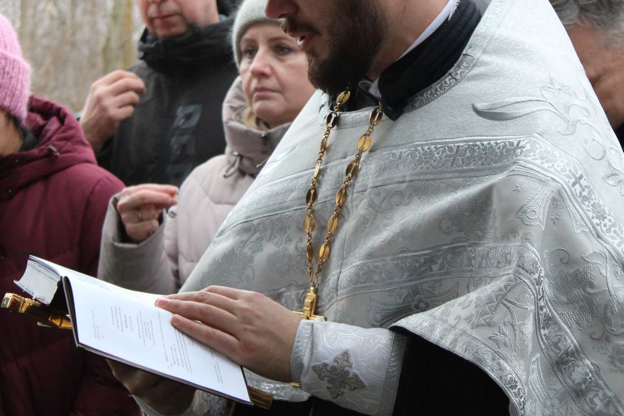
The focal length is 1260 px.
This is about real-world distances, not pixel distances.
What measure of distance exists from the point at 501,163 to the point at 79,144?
1809 millimetres

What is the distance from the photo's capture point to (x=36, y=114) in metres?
3.67

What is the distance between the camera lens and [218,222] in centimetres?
371

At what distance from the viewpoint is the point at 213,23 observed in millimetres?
4577

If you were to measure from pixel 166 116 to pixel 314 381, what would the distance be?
2615 millimetres

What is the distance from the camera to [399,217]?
2181 mm

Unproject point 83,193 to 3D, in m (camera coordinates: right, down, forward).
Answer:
(-0.62, -0.04, 3.43)

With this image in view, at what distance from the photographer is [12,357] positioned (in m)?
3.24

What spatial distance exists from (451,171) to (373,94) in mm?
293

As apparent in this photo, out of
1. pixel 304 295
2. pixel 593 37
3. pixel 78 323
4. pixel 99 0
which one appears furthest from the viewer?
pixel 99 0

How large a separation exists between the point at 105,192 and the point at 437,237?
155cm

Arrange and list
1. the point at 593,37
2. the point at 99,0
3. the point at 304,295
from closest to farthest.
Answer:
the point at 304,295
the point at 593,37
the point at 99,0

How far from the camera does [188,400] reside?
2.34 m

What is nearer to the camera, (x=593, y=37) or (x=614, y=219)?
(x=614, y=219)

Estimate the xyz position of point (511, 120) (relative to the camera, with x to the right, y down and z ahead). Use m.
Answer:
(0.34, -0.15, 2.14)

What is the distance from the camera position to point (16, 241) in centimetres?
331

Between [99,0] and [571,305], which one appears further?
[99,0]

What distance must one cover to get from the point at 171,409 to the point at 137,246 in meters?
0.98

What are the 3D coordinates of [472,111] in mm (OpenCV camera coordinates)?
(279, -167, 2184)

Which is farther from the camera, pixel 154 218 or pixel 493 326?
pixel 154 218

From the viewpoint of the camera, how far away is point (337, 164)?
2.36m

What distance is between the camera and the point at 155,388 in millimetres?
2282

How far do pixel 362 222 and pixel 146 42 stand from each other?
2633mm
